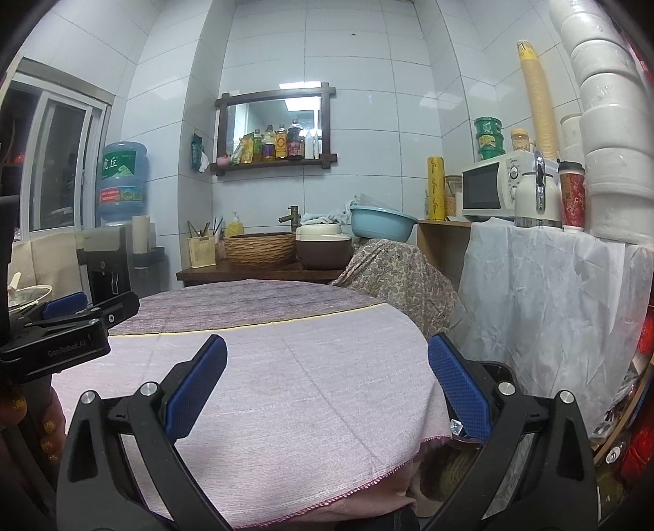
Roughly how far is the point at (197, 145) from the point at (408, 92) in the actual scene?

134.0cm

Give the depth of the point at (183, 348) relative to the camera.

37.8cm

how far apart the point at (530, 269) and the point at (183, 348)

80.8cm

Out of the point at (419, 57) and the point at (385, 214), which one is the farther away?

The point at (419, 57)

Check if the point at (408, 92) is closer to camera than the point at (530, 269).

No

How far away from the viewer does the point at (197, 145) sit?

112.2cm

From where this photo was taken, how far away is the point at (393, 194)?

143.8cm

